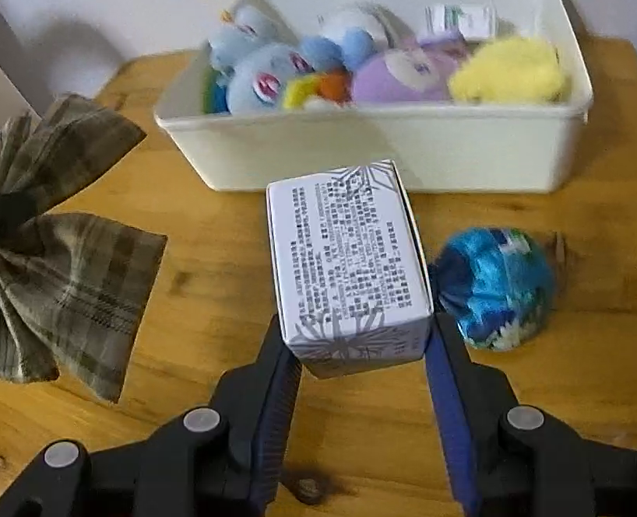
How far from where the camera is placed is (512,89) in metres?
0.285

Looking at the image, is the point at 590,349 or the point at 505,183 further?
the point at 505,183

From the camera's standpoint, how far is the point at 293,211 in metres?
0.106

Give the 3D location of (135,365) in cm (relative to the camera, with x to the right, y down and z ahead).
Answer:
(-13.2, 8.0, 32.3)

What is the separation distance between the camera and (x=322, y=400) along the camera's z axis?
275 millimetres

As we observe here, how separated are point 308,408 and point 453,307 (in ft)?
0.337

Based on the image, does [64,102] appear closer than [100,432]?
Yes

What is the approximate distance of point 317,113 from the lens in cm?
29.0

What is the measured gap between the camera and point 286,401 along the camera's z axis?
3.66 inches

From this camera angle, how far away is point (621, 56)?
371 mm

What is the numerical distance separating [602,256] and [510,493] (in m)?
0.262

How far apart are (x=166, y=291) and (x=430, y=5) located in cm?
36.8

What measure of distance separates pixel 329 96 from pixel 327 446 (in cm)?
26.5

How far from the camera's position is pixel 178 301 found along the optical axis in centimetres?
34.4

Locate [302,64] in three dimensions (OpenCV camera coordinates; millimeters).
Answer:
(-15, -161, 377)

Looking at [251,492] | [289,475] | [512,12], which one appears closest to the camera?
[251,492]

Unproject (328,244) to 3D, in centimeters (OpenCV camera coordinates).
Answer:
(0.2, -0.3, 10.2)

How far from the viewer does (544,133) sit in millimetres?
257

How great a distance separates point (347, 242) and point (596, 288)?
0.232 meters

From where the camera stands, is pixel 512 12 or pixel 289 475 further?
pixel 512 12

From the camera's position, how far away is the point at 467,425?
7.3cm

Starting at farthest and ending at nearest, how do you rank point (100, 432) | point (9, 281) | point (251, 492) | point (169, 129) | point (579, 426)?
point (169, 129) > point (100, 432) > point (579, 426) > point (9, 281) > point (251, 492)
